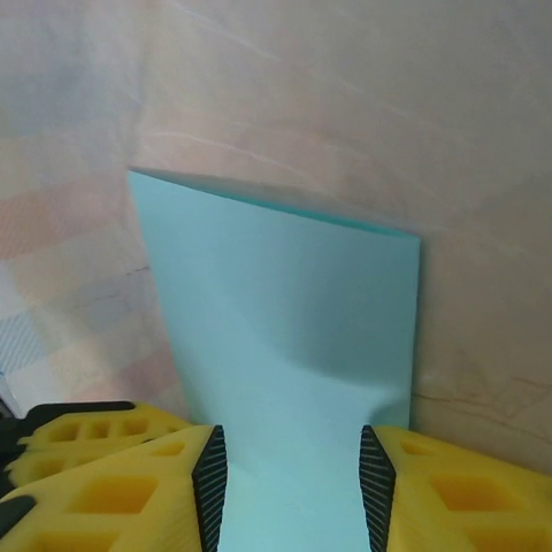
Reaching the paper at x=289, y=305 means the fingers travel 0.001 m to the left, 0.022 m up and 0.021 m forward.
